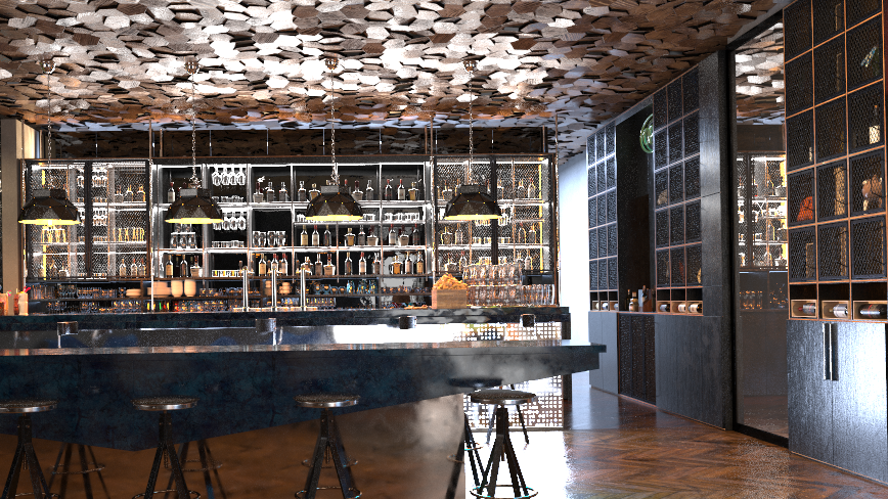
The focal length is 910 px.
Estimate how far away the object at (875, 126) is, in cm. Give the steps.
Opposite edges: (873, 104), (874, 143)
True size ≈ 26.9 cm
Apparent size = √((874 - 873)² + (143 - 104)²) = 39 px
Depth = focal length · true size / apparent size = 910 · 26.9 / 39 = 627.7 cm
